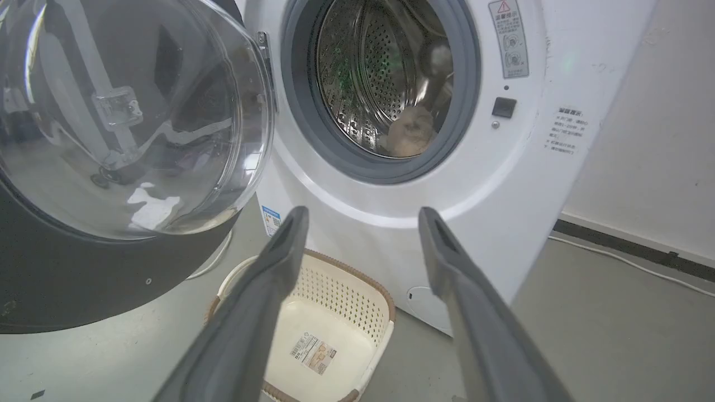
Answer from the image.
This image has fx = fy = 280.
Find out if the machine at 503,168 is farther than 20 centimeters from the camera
Yes
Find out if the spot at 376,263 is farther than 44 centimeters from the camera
Yes
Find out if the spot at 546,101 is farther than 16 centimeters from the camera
Yes
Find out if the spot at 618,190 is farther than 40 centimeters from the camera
Yes
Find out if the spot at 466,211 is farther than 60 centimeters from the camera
No
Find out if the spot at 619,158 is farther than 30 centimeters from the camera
Yes
